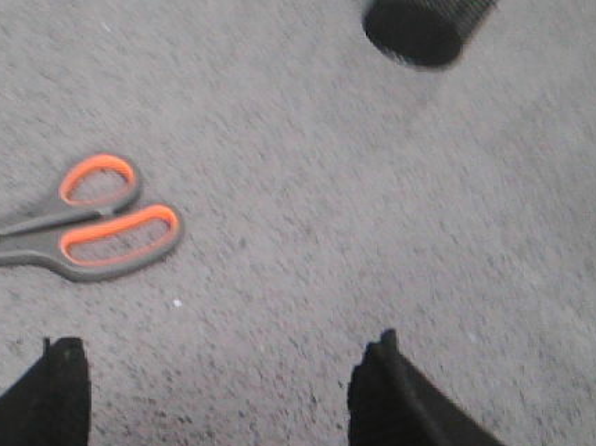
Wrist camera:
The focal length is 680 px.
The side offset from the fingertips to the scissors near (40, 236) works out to four inches to the left.
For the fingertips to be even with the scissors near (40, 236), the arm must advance nine inches.
